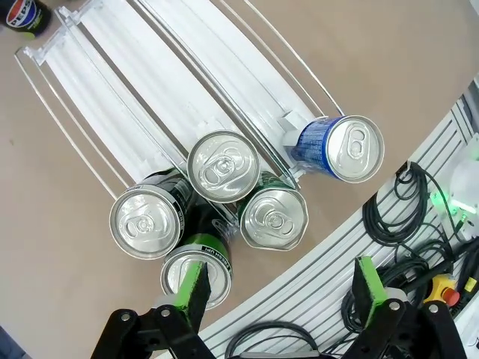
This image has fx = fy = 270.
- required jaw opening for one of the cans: 5 centimetres
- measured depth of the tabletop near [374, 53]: 32 centimetres
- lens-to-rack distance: 29 centimetres
